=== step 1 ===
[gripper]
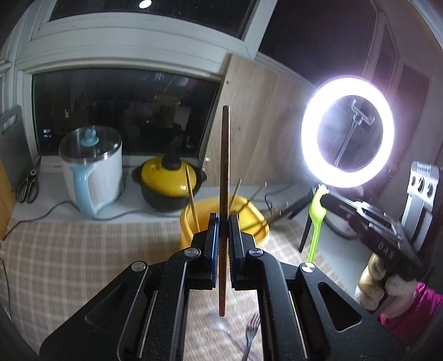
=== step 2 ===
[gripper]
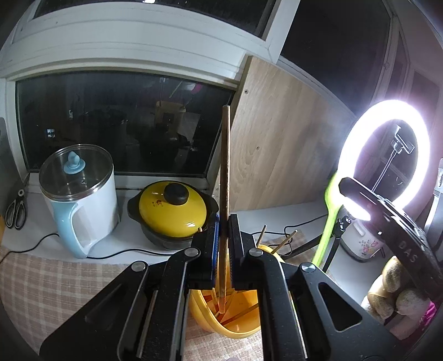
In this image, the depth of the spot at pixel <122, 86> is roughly thirty centimetres.
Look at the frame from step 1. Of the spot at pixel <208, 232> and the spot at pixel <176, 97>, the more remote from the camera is the spot at pixel <176, 97>.
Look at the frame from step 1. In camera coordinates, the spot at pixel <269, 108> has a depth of fifty-one centimetres.
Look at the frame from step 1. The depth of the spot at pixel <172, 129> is fifty-four centimetres.
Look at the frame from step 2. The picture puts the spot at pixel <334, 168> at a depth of sixty-six centimetres.
